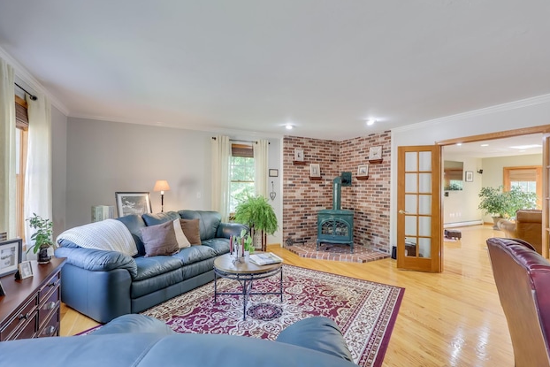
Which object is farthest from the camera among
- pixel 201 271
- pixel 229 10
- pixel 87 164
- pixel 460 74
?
pixel 87 164

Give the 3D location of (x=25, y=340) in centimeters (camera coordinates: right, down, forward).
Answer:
(-53, 33, 55)

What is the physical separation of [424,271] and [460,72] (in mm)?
2969

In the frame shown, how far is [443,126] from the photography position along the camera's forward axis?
12.9ft

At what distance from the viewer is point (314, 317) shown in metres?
1.28

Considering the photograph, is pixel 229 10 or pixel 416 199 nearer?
pixel 229 10

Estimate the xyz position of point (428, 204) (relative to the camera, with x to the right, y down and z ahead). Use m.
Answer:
(2.44, 0.34, 4.09)

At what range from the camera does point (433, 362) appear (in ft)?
6.28

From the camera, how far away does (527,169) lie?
7.56m

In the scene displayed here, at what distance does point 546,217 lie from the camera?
2743 mm

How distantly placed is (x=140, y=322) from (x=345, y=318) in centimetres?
199

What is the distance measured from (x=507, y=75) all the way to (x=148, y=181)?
487 cm

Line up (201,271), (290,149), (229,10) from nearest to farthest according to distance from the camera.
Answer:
(229,10), (201,271), (290,149)

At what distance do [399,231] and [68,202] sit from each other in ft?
17.0

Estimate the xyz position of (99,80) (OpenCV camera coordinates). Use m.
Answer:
(-1.79, -1.05, 2.67)

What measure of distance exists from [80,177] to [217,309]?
3067 mm

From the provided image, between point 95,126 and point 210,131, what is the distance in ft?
5.89

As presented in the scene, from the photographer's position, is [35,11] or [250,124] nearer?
[35,11]

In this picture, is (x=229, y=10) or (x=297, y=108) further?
(x=297, y=108)

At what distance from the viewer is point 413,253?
4.15 meters

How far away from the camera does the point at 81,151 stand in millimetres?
4022

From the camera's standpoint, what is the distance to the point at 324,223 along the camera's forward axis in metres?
5.24

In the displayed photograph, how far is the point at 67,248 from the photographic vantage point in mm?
2689
